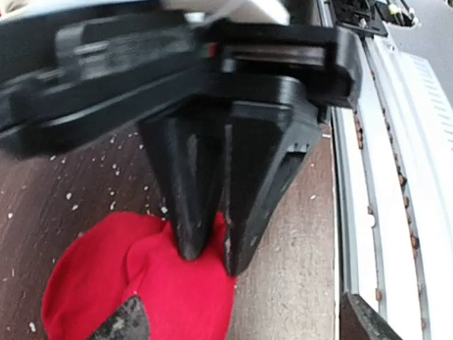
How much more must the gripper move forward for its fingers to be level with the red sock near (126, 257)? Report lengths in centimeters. 4.5cm
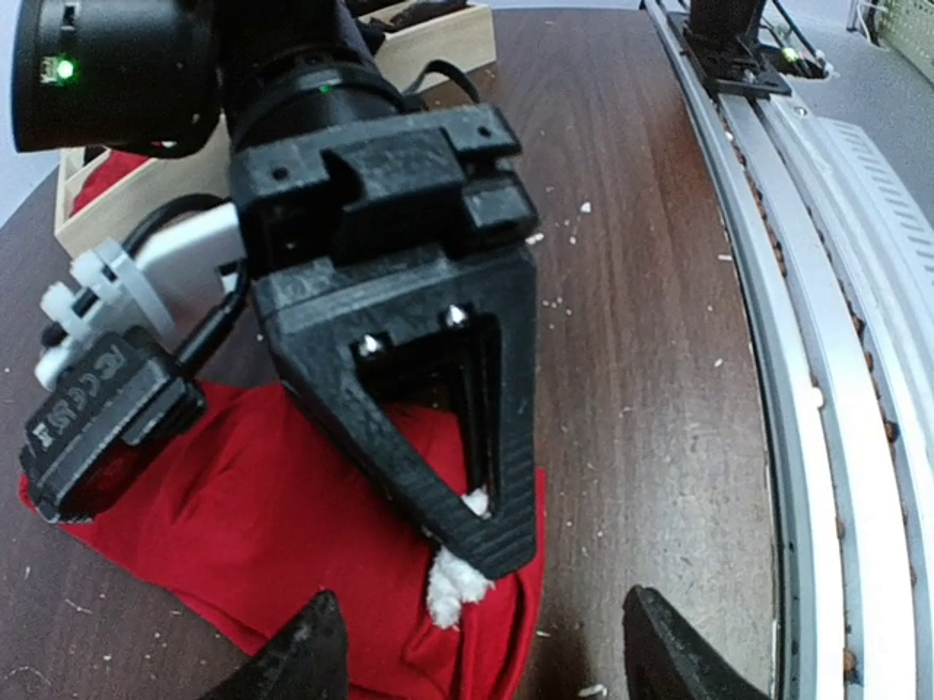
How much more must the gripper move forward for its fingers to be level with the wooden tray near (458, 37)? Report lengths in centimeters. 31.7cm
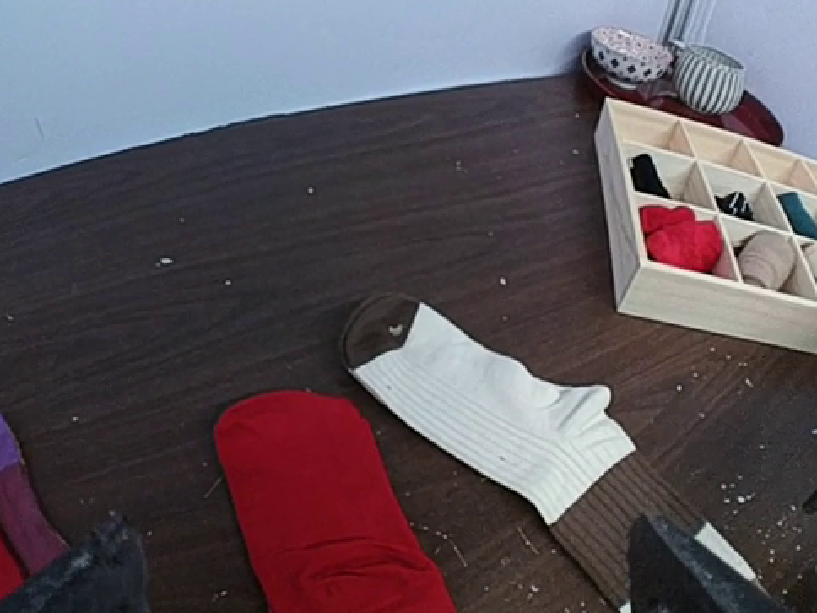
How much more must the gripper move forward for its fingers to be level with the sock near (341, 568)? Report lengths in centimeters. 9.8cm
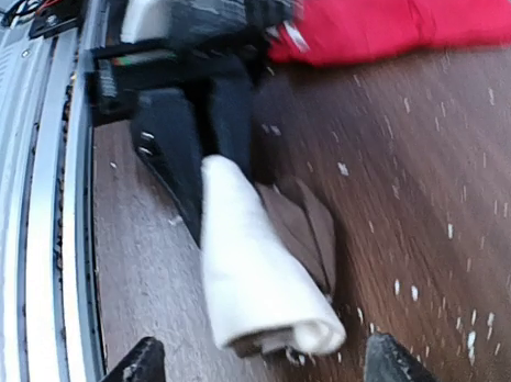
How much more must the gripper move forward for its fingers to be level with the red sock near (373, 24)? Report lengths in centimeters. 22.2cm
